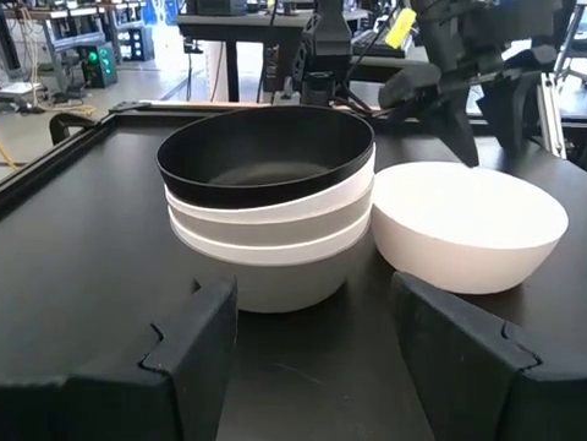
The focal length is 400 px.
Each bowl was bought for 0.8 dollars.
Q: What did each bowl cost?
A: Each bowl cost 0.8 dollars.
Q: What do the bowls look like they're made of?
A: They seem to be made of plastic.
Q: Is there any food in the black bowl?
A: No, the black bowl looks empty.
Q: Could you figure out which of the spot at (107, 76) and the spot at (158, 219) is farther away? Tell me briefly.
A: That would be the spot at (107, 76).
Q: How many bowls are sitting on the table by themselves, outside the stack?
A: One
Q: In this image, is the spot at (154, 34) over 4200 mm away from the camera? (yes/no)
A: yes
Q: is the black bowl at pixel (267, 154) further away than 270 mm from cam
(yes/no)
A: yes
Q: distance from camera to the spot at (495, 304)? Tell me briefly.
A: I'd estimate 319 mm.
